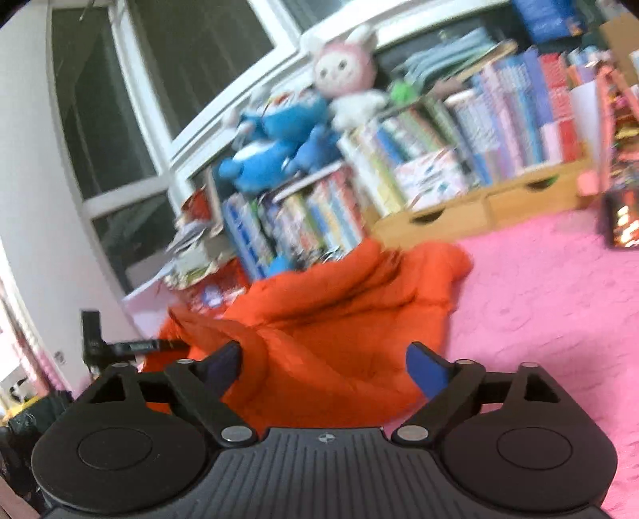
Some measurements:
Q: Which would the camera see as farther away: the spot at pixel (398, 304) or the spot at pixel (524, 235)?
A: the spot at pixel (524, 235)
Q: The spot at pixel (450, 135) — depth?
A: 516 millimetres
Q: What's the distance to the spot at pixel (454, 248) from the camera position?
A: 398 millimetres
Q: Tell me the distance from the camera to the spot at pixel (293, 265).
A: 727 millimetres
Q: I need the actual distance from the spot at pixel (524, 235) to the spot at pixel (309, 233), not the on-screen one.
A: 476 millimetres
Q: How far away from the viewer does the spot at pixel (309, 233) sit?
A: 722 millimetres
